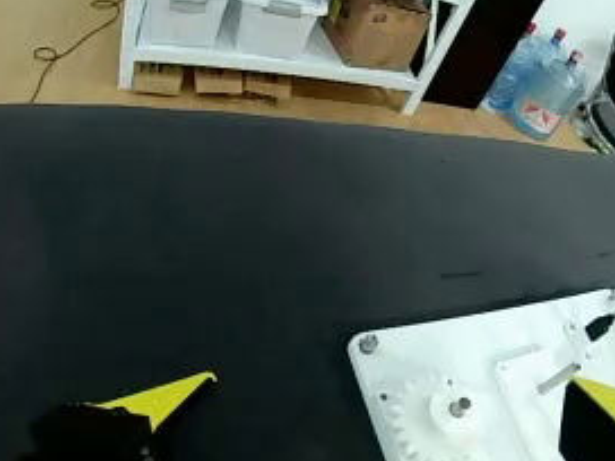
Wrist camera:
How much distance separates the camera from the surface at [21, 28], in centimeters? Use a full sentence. The range from the camera to the surface at [21, 28] is 143.6 cm.
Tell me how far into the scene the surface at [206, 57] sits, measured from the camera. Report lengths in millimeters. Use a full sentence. The distance between the lens and the surface at [206, 57] is 1441 mm.
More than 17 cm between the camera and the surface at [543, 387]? Yes
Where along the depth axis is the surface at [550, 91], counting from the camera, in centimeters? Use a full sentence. The camera sees the surface at [550, 91] at a depth of 188.3 cm.
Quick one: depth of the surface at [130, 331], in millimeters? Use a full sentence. The camera is separated from the surface at [130, 331] by 266 mm.
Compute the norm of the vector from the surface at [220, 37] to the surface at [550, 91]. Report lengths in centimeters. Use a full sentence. Taking depth into account, the surface at [220, 37] and the surface at [550, 91] are 144.7 cm apart.
